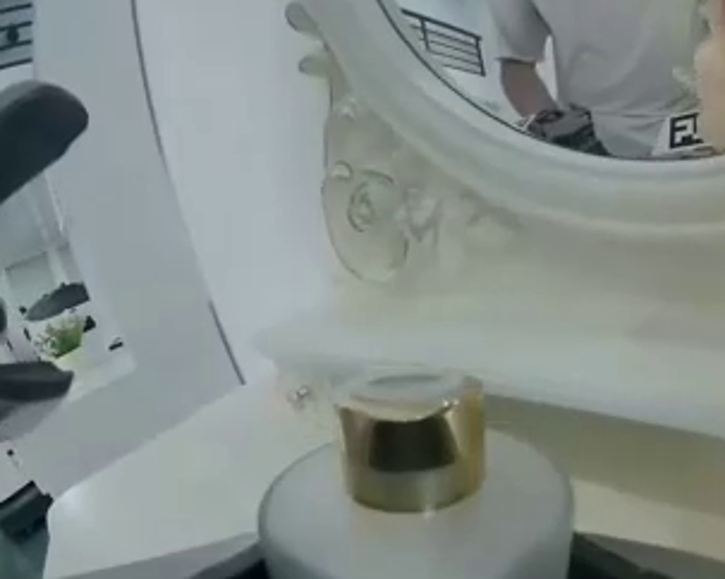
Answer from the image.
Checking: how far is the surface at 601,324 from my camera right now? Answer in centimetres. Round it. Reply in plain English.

19 cm.

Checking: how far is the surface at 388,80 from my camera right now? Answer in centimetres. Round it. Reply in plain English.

28 cm.

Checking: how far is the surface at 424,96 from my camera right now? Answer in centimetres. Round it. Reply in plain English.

26 cm.

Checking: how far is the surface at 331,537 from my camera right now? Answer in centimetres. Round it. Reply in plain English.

6 cm.

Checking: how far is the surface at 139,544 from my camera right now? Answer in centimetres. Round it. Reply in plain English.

23 cm.

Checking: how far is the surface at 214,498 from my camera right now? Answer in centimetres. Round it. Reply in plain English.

27 cm.

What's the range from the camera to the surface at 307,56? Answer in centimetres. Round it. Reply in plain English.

34 cm or so.

